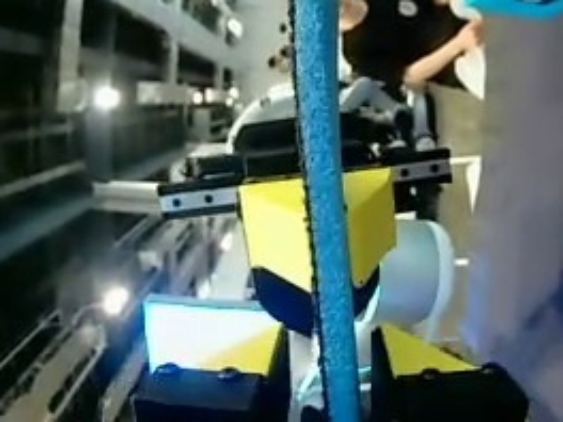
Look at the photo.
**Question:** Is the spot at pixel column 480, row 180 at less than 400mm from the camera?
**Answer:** No.

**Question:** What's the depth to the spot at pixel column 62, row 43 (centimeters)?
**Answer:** ~555.2cm.

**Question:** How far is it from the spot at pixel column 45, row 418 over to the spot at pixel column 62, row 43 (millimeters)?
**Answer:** ~5254mm.

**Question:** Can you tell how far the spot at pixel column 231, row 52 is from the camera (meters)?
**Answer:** ~7.388m.

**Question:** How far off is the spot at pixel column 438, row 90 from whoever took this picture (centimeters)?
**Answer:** ~333.9cm.

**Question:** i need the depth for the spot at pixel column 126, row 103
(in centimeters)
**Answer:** ~722.7cm.

